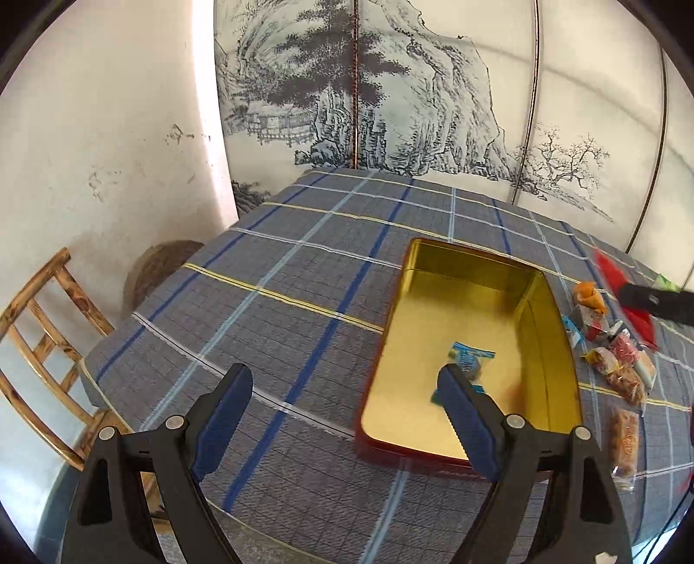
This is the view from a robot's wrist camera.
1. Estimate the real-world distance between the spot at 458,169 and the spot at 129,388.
0.851 m.
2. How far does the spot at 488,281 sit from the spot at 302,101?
0.725 m.
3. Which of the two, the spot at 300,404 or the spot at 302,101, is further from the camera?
The spot at 302,101.
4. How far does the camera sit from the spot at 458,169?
0.660 m.
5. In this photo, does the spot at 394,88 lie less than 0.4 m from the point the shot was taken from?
No.
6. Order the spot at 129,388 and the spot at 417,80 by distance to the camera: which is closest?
The spot at 129,388.
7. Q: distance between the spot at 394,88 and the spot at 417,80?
0.068 m.
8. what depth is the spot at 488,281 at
0.304 m.
